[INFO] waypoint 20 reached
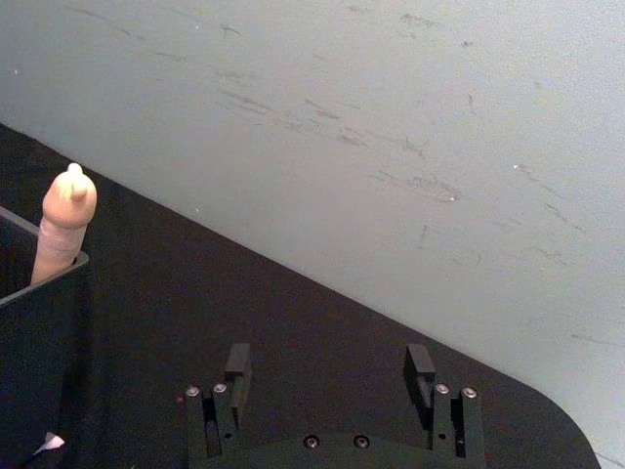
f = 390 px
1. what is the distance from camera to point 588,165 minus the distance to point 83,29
-9.8 cm
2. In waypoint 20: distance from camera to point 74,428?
23.4 cm
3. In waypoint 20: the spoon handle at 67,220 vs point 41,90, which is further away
Point 41,90
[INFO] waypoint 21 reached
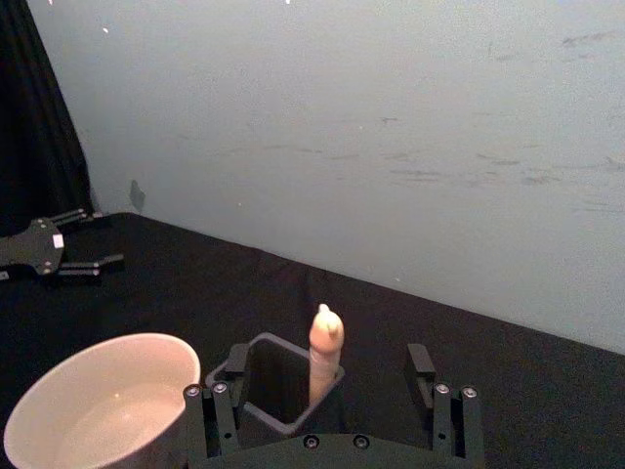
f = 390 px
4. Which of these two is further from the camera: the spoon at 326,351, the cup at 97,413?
The cup
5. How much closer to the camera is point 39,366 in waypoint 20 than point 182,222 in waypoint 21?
61.1 cm
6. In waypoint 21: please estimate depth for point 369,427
32.8 cm
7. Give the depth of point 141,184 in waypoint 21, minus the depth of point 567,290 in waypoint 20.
44.1 cm
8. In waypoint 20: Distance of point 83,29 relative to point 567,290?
59.5 cm
